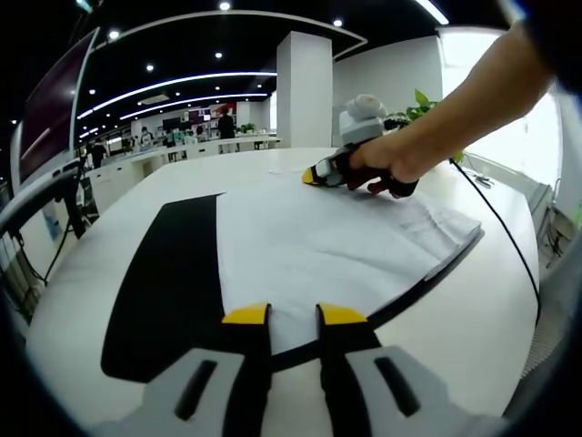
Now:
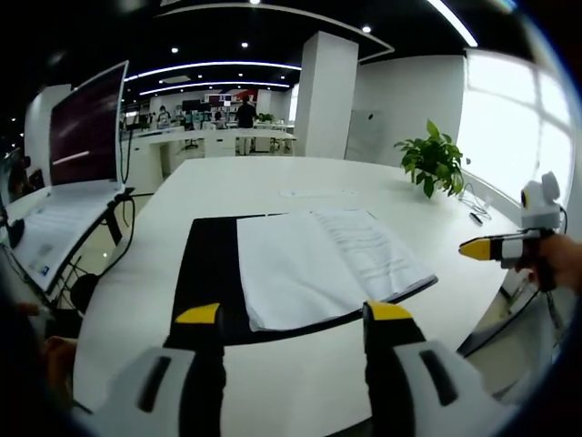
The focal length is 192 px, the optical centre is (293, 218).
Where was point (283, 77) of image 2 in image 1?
[260, 86]
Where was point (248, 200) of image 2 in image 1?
[232, 180]
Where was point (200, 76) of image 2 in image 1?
[178, 94]
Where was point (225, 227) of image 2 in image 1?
[202, 205]
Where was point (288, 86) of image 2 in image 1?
[266, 95]
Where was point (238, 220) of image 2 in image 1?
[219, 197]
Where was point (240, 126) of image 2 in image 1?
[222, 137]
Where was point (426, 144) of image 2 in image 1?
[417, 113]
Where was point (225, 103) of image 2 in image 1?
[205, 117]
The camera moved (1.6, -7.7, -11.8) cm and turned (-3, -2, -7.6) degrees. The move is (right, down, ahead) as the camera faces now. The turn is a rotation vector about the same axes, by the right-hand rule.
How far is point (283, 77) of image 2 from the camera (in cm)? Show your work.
In image 1: (260, 86)
Lens distortion: too large to triangulate
Estimated depth ≈ 531.0 cm
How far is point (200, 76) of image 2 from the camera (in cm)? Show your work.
In image 1: (178, 94)
Lens distortion: too large to triangulate
Estimated depth ≈ 439.2 cm
